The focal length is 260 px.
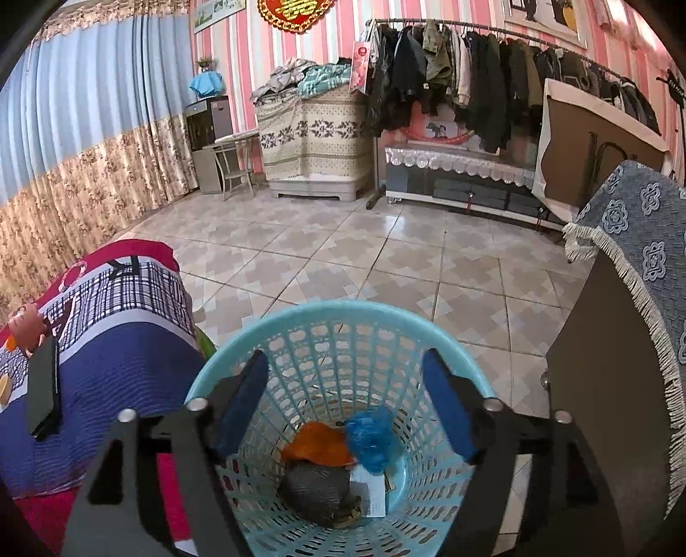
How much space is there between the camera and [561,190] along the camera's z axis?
3.331 ft

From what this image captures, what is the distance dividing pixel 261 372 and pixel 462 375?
6.54 inches

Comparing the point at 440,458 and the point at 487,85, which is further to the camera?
the point at 487,85

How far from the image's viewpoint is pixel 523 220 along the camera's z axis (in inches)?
56.23

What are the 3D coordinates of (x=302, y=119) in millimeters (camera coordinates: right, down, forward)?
(-274, -1085, 1517)

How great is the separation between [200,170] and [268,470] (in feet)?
9.353

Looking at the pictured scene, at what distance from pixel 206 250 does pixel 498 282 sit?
155.7 centimetres

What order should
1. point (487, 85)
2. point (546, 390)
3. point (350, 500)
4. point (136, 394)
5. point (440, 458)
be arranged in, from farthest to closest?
point (487, 85), point (546, 390), point (350, 500), point (440, 458), point (136, 394)

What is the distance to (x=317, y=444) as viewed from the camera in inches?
11.39

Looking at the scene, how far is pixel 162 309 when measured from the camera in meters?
0.307

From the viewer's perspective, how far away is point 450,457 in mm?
190

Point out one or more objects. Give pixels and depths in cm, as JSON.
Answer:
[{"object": "bin", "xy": [307, 357], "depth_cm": 28.0}, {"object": "orange scrap", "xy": [317, 441], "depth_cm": 29.4}, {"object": "white paper", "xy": [371, 493], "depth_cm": 27.0}, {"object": "blue crumpled bag", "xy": [371, 437], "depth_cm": 29.2}]

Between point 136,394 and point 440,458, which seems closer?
point 136,394

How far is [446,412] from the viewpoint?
0.078 meters

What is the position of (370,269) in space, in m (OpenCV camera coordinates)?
(0.120, -0.052, 1.160)

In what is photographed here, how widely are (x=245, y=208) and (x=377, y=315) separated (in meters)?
1.905

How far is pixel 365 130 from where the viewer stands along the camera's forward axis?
1626mm

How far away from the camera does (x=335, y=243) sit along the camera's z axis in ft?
4.481
